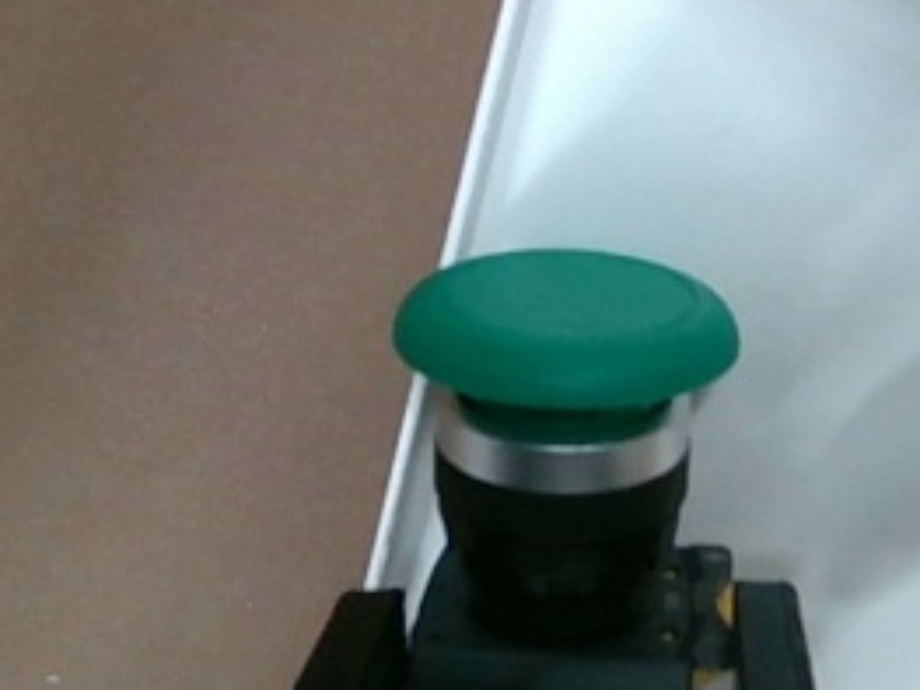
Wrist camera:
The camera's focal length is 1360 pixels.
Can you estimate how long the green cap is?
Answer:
Approximately 1.5 in
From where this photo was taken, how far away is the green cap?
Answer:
Approximately 5.8 in
